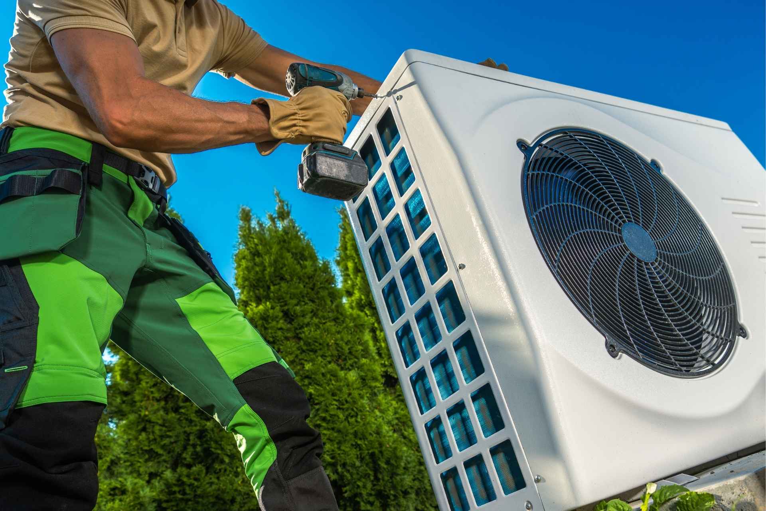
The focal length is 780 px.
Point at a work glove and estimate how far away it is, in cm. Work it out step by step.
Pixel: (306, 118)
Edge pixels: (255, 143), (350, 107)
Span in the image = sqrt((350 - 255)^2 + (143 - 107)^2) = 102 px
Physical span: about 15.6 cm
Distance from the camera = focal length * physical span / span in the image = 780 * 15.6 / 102 = 119.3 cm
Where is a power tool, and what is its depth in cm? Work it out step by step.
Pixel: (328, 155)
Edge pixels: (316, 66), (338, 198)
Span in the image = sqrt((338 - 316)^2 + (198 - 66)^2) = 134 px
Physical span: about 20.5 cm
Distance from the camera = focal length * physical span / span in the image = 780 * 20.5 / 134 = 119.3 cm
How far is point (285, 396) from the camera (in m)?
1.215
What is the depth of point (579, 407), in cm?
124.3
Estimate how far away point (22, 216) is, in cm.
103.6
